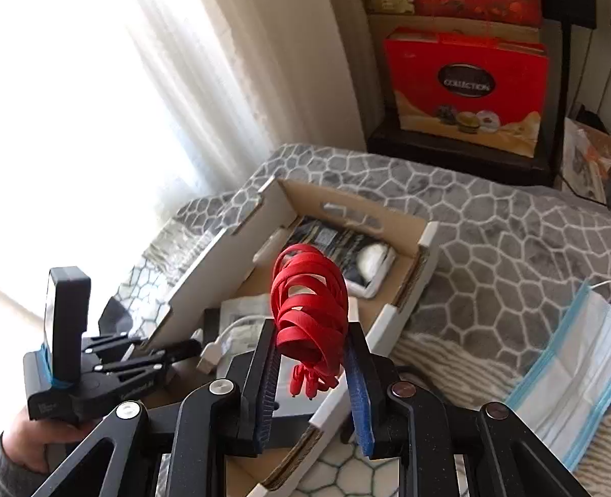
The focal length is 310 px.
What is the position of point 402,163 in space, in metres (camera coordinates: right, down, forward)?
(0.119, -0.104, 0.363)

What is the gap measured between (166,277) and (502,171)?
0.691m

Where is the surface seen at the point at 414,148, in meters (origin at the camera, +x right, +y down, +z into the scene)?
(0.248, -0.229, 0.659)

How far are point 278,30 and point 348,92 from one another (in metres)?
0.207

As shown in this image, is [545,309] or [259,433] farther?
[545,309]

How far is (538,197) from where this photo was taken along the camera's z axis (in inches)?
10.81

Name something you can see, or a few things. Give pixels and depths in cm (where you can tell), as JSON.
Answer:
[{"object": "pleated blue face mask", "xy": [578, 367]}, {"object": "cardboard box", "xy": [413, 289], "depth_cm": 21.8}]

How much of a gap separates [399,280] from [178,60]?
0.415 metres

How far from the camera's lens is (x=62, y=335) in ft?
0.541

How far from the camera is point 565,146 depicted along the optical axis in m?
0.441

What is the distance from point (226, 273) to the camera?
12.25 inches

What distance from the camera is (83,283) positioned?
7.11 inches

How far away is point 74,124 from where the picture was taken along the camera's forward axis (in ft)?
1.215

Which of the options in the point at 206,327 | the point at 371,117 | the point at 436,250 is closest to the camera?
the point at 436,250

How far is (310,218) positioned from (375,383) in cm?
25.3

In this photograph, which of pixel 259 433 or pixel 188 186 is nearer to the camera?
pixel 259 433

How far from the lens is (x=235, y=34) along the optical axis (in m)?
0.332

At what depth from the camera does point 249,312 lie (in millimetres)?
283
